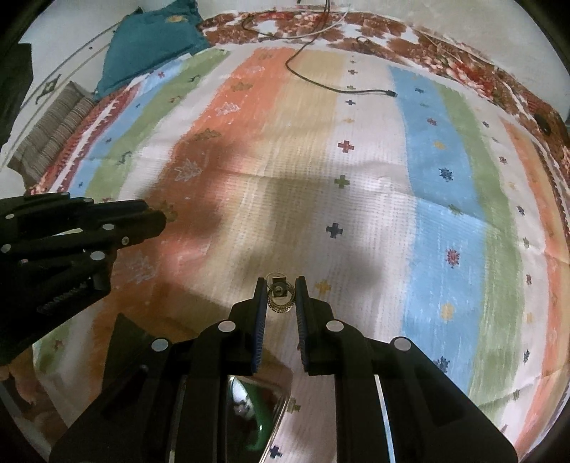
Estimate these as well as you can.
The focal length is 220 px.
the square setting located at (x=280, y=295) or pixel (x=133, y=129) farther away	pixel (x=133, y=129)
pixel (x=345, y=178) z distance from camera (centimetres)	23.0
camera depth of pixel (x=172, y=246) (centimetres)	21.3
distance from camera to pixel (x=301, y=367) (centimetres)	16.4
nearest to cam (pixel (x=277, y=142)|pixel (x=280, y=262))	pixel (x=280, y=262)
